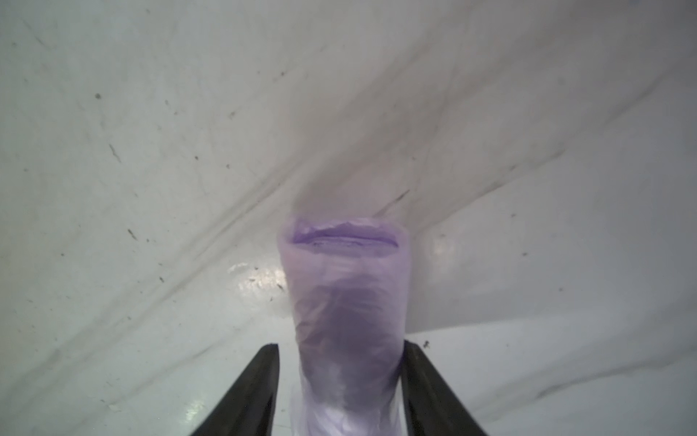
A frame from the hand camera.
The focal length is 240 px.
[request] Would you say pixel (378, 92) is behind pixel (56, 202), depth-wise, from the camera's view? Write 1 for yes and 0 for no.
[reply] 0
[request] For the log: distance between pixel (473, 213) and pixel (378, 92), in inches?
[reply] approx. 1.8 inches
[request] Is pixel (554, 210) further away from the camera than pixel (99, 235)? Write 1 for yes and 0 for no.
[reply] 0
